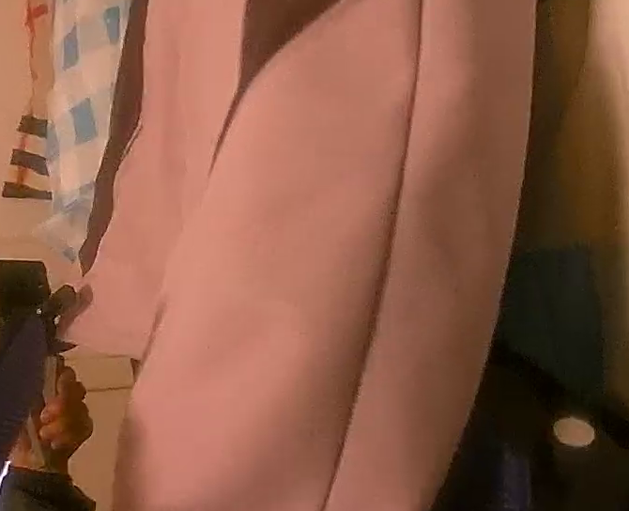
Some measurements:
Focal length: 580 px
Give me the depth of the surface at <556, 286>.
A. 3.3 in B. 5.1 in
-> B
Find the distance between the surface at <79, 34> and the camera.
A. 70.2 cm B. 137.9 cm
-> A
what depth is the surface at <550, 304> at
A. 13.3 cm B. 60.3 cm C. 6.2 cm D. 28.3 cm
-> A
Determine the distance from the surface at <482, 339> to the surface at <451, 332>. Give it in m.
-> 0.007 m
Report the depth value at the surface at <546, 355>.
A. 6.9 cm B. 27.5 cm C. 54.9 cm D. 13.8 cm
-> D
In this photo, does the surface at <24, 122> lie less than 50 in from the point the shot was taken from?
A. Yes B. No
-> A
